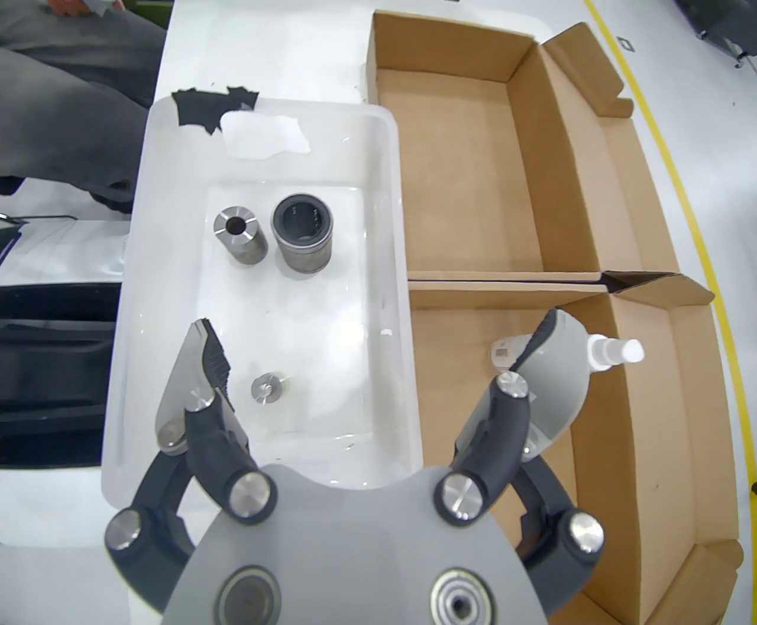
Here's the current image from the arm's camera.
In terms of distance to the camera, which is greater: the table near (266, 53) or the bottle?
Answer: the table
Find the true width of the disc.
Answer: 2.6 centimetres
Looking at this photo, what's the depth of the collet?
Answer: 24.7 centimetres
need distance the collet near (238, 235) to the bin near (395, 195)
Answer: 14.1 centimetres
